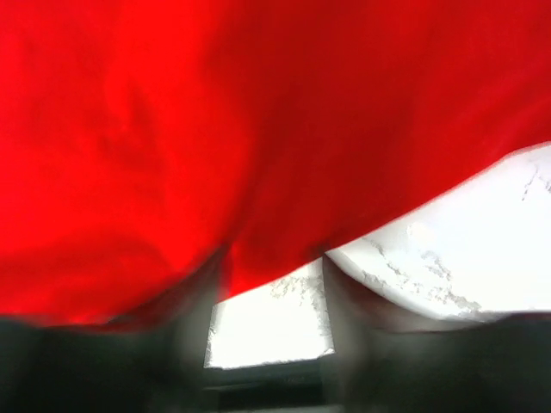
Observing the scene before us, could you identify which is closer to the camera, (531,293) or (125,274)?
(531,293)

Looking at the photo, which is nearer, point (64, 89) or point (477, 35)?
point (477, 35)

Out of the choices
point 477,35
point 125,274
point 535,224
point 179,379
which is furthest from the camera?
point 125,274

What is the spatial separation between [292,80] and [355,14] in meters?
0.031

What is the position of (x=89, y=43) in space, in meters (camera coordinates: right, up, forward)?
(-0.075, 0.067, 0.135)

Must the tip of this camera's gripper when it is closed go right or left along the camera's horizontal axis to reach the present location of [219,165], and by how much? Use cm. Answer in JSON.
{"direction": "left", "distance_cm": 2.2}

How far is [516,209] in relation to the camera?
13.5 centimetres

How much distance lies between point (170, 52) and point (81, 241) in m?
0.104

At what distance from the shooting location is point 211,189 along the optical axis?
0.152 meters

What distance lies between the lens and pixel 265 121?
0.446 ft

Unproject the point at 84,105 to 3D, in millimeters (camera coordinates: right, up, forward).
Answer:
(-82, 44, 145)

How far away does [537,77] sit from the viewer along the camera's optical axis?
113mm

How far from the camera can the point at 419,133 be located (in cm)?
12.8

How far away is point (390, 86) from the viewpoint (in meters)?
0.124

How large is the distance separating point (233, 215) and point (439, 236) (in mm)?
91

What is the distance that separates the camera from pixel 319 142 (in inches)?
5.39

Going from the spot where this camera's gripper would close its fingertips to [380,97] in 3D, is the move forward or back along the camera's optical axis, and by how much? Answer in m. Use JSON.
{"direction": "back", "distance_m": 0.023}

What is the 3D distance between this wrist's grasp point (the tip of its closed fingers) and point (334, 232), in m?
0.031

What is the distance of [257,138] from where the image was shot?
13.9 centimetres

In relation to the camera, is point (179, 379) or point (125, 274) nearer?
point (179, 379)

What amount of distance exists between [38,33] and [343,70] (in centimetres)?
12.4

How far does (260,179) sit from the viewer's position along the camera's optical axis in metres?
0.147

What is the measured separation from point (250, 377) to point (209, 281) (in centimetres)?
13.1

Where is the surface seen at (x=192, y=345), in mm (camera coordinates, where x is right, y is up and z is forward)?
(-18, -31, 75)

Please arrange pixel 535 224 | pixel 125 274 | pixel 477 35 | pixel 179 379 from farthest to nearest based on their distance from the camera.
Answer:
pixel 125 274, pixel 535 224, pixel 477 35, pixel 179 379

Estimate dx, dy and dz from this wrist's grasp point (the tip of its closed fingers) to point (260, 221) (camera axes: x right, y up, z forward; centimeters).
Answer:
(-0.4, 1.4, 0.5)

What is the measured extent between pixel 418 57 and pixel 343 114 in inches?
1.27
